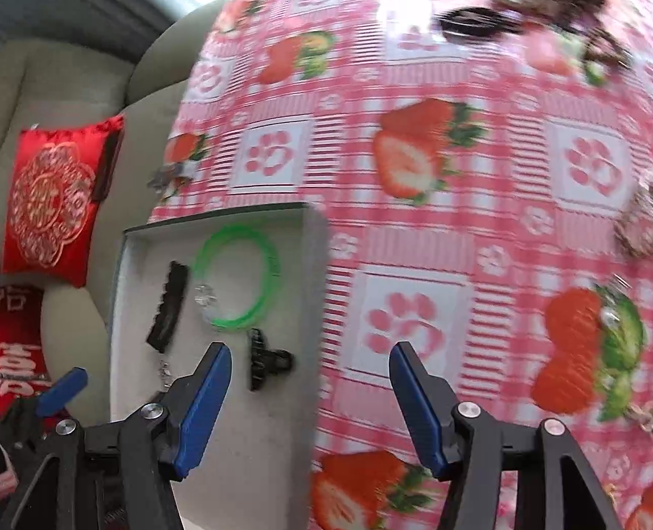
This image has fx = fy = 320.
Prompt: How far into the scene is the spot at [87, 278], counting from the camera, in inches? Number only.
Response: 21.9

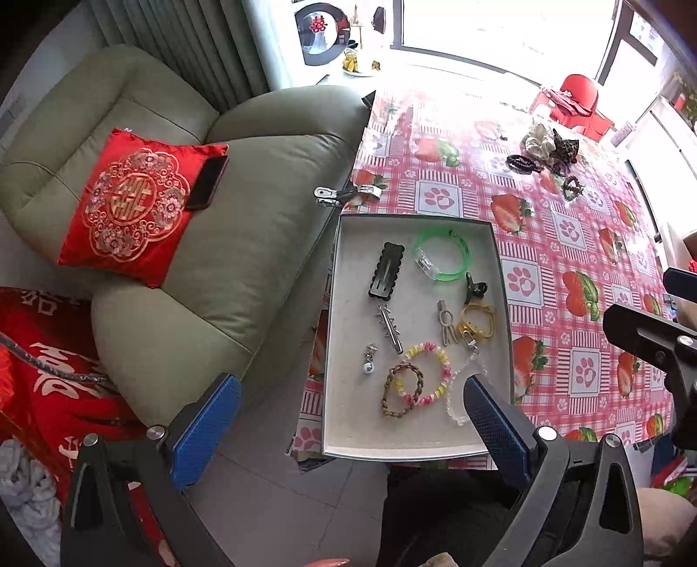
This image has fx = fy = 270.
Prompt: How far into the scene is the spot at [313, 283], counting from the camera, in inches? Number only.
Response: 24.2

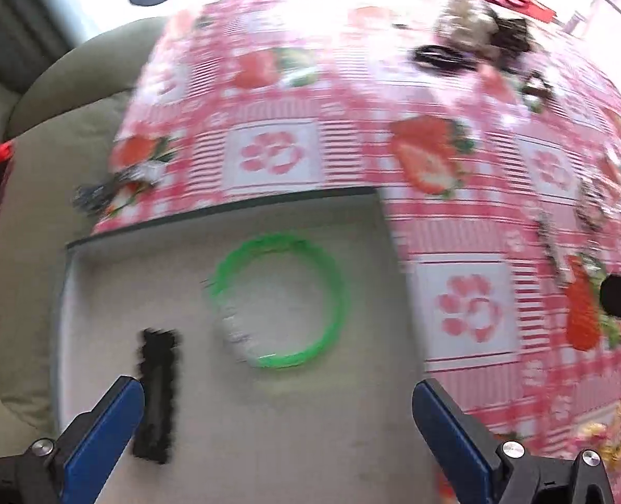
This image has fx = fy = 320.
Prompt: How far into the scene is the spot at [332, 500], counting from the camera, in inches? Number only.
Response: 5.5

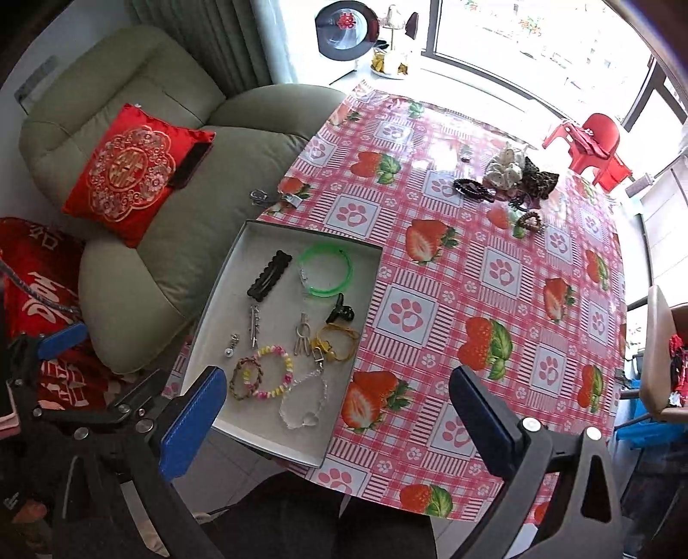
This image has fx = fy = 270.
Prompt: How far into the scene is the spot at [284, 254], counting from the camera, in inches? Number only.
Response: 14.8

